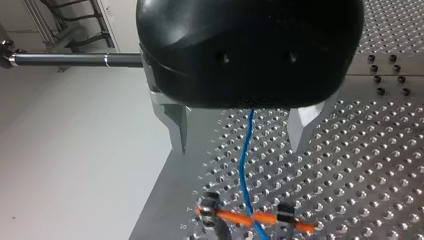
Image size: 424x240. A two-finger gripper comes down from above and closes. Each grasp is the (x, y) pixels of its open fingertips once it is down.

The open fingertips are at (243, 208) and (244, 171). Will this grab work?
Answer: No

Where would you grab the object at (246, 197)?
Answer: [[229, 188], [258, 188]]

